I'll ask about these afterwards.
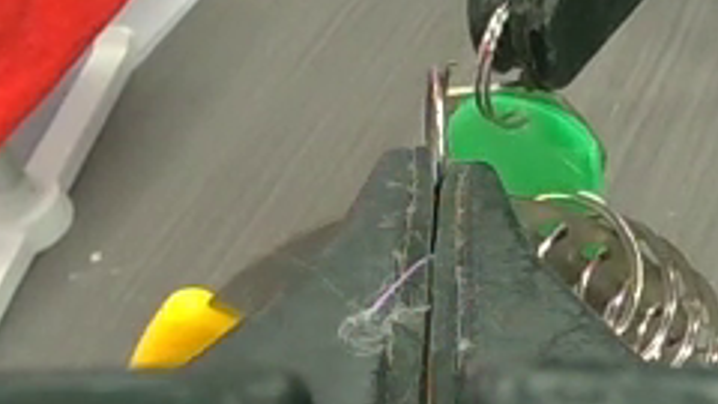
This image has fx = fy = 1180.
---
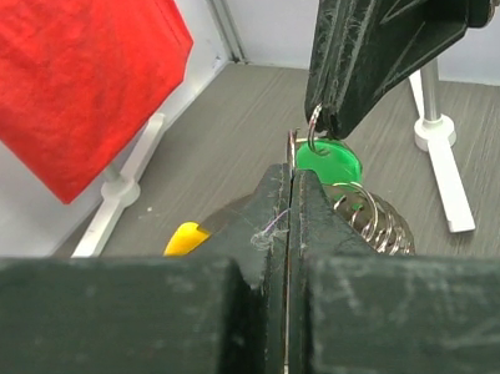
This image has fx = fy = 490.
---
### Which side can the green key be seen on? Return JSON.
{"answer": "right"}

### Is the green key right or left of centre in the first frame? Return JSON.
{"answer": "right"}

